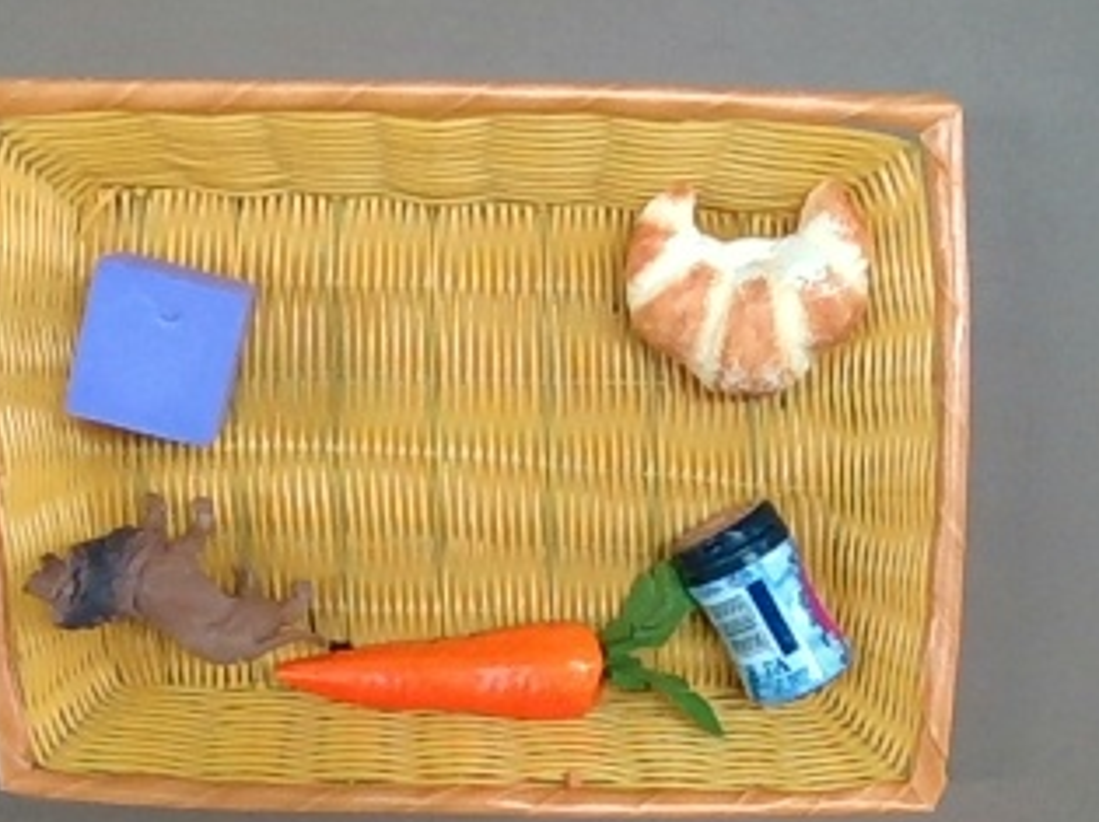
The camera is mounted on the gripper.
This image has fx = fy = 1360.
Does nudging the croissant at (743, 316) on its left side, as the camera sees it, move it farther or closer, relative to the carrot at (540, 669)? farther
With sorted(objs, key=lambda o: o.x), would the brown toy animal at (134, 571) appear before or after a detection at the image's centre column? before
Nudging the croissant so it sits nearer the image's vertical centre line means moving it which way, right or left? left
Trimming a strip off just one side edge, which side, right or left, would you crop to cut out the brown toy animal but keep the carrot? left
